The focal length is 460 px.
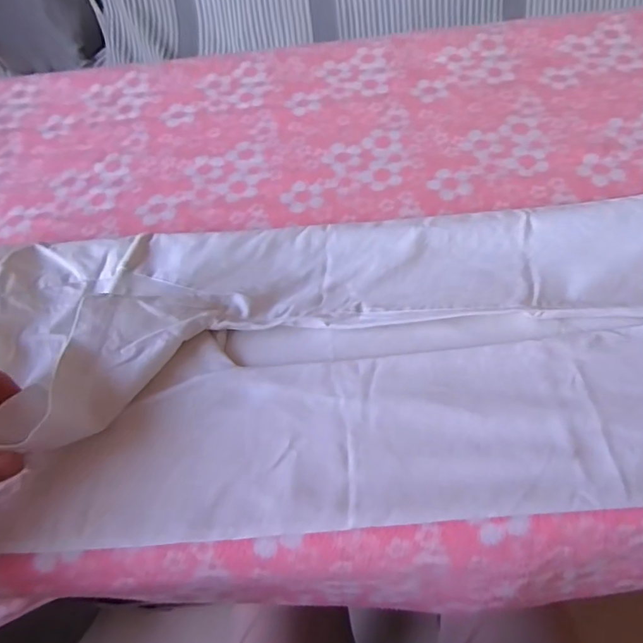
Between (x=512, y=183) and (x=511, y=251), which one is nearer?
(x=511, y=251)

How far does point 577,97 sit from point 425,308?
346mm

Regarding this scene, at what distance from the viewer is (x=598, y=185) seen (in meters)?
0.435

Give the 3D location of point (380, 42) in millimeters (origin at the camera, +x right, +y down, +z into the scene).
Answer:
(80, -348, 626)

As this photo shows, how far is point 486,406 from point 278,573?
0.181 meters

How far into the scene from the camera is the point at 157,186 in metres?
0.522

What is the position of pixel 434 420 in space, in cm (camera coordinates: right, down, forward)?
(8.0, 7.0, 30.9)

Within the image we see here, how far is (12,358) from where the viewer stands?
0.392 m

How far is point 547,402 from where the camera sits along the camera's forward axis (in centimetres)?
30.5

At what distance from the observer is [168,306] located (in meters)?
0.361

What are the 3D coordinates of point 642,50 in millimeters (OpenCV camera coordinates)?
(380, -314, 547)

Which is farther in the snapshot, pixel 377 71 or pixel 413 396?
pixel 377 71

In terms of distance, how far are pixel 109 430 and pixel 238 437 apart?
0.095 meters

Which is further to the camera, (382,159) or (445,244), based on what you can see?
(382,159)

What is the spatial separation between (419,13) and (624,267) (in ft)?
3.342

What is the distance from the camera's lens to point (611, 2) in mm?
1092

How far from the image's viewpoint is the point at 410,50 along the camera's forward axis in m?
0.601

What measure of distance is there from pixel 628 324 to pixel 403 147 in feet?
0.952

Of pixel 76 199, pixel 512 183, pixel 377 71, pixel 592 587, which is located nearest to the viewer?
pixel 592 587

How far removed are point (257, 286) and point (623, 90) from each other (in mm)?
460

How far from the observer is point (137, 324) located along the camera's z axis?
36.6 centimetres

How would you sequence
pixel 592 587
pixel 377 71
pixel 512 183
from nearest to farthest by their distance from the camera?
pixel 592 587, pixel 512 183, pixel 377 71

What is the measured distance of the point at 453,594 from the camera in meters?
0.328
